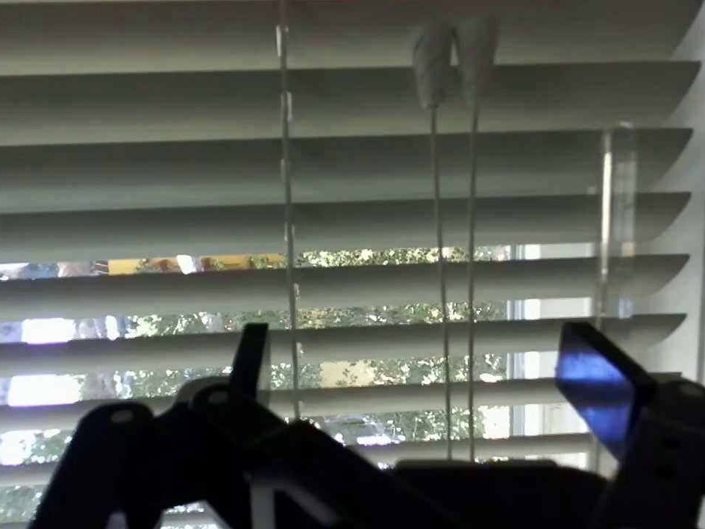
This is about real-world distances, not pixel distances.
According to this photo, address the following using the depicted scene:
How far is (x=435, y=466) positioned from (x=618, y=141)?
0.429ft

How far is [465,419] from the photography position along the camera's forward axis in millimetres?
193

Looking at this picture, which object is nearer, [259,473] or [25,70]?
[259,473]

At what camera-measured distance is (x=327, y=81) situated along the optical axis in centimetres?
16.1

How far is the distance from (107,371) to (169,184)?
0.066 metres

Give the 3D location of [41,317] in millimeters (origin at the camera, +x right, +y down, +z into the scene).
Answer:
(-101, 17, 168)

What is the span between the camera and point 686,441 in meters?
0.096

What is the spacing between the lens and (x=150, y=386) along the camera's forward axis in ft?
0.590

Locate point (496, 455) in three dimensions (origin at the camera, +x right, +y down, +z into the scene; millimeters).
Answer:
(50, 67, 192)

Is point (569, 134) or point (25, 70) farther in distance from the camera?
point (569, 134)

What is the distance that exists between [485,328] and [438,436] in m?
0.042

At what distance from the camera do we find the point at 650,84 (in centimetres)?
17.6

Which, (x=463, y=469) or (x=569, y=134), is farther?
(x=569, y=134)

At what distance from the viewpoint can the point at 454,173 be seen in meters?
0.172

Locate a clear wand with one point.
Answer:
(615,221)

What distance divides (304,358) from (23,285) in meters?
0.093

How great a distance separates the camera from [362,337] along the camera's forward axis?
181 mm

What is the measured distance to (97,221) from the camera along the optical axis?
16.3cm
